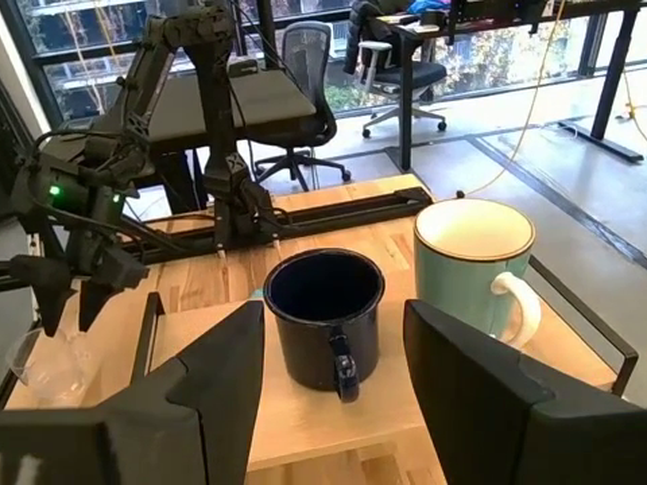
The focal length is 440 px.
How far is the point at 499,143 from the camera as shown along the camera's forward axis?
138.56 inches

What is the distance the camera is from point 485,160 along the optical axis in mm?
3285

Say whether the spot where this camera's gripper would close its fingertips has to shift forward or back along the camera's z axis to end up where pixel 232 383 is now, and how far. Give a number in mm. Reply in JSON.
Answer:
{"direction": "back", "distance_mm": 38}

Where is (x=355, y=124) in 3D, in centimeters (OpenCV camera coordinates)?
(27.7, -105.4, 392.1)

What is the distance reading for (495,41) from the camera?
12.774 feet

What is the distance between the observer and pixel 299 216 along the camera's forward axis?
93.4cm

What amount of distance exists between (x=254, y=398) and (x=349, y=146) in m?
3.614

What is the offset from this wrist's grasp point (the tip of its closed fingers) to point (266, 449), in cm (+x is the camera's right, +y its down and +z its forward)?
(-5.0, 14.6, 23.4)

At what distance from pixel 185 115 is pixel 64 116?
2939mm

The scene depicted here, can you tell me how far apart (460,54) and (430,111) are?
53.5 centimetres

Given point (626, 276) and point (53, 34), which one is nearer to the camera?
point (626, 276)

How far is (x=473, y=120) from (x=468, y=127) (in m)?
0.160

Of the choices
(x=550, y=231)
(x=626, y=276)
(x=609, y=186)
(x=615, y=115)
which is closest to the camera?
(x=626, y=276)

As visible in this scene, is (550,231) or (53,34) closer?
(550,231)

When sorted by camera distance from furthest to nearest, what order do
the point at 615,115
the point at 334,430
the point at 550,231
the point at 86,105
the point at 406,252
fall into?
the point at 615,115, the point at 86,105, the point at 550,231, the point at 406,252, the point at 334,430

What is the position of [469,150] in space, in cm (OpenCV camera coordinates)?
(113.4, -72.1, 346.9)

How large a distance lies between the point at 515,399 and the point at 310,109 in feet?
3.777

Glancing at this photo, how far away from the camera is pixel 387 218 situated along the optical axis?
0.914 m

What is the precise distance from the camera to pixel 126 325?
2.266 ft

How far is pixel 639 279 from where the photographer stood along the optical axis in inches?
82.07

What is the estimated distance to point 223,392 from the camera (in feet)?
0.218

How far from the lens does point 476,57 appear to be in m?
3.952

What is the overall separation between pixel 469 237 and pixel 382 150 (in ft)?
10.555

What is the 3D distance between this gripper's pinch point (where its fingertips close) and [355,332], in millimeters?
239

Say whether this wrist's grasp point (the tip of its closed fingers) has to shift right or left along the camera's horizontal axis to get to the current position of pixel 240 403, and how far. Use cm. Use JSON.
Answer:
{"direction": "left", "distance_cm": 1.9}

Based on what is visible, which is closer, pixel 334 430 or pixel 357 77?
pixel 334 430

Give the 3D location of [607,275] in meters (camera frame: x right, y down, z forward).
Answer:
(1.331, 0.155, 2.119)
